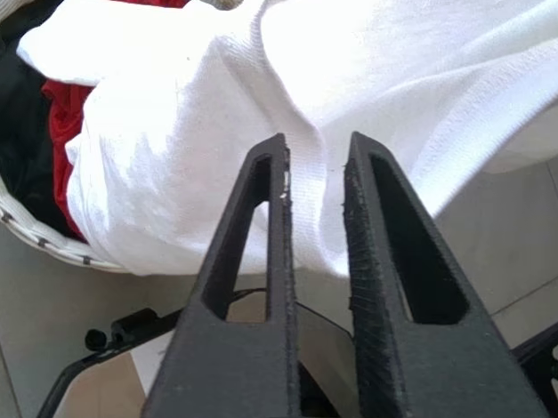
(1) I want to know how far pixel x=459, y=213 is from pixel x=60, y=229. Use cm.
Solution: Approx. 93.6 cm
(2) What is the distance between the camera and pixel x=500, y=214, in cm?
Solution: Approx. 136.3 cm
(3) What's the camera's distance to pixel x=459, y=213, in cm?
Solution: Approx. 129.3 cm
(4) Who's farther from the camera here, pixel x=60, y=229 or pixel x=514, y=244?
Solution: Pixel x=514, y=244
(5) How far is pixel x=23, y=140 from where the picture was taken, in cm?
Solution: Approx. 58.9 cm
